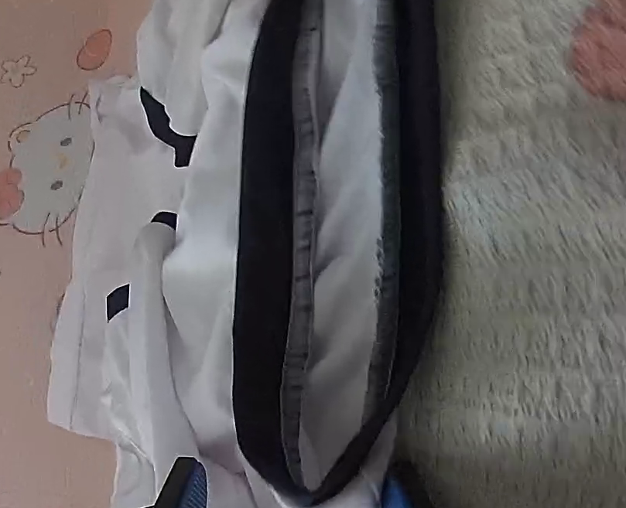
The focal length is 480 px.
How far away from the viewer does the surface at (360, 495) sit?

4.0 in from the camera.

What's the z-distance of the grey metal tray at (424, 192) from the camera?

I can't tell, because I don't see any grey metal tray.

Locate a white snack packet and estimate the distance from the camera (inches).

I can't see the white snack packet here.

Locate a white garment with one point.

(345, 218)

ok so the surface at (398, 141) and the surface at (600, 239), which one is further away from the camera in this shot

The surface at (398, 141) sits farther back.

